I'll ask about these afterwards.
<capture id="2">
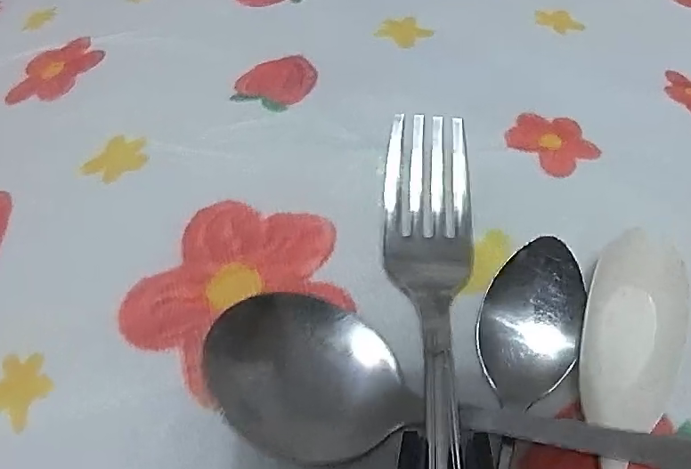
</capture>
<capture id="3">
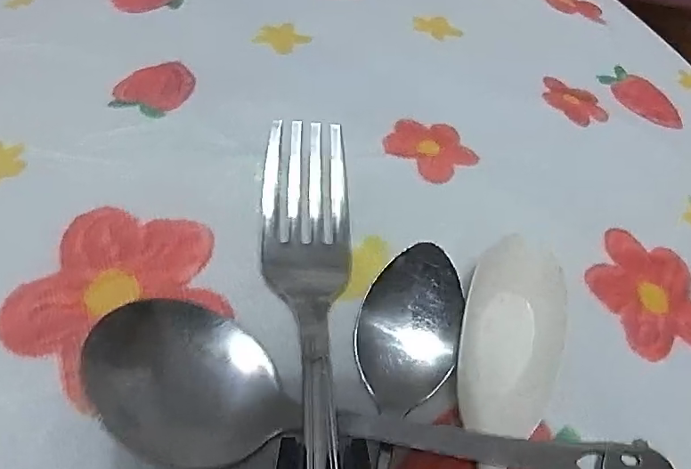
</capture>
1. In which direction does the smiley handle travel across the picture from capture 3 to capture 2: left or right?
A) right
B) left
A
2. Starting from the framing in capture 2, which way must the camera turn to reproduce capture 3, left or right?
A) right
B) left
A
